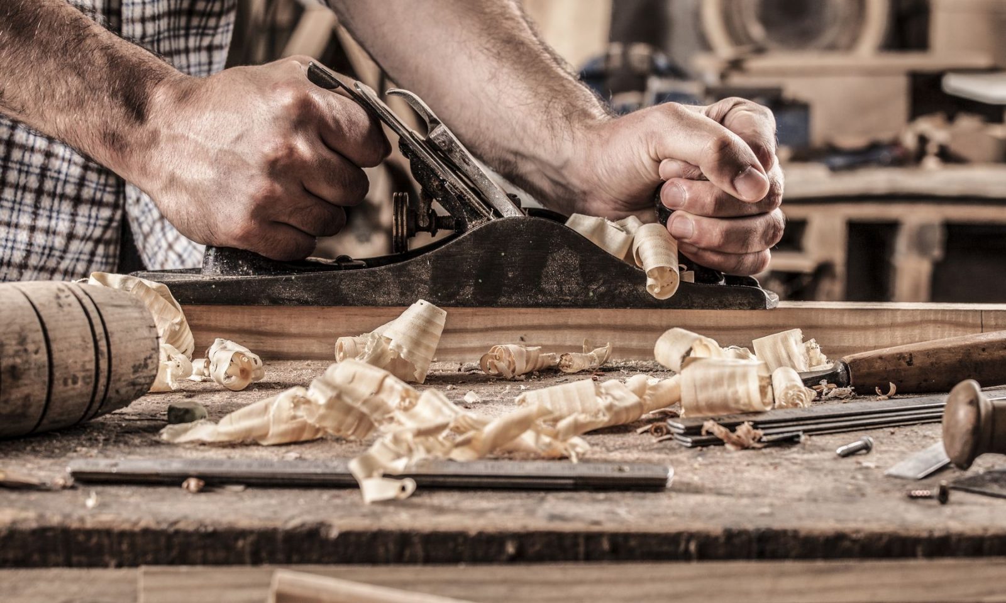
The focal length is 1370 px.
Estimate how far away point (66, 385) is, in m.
0.496
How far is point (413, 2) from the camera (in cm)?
87.8
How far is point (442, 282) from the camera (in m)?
0.685
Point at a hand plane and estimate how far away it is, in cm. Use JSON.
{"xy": [454, 260], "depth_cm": 68.6}
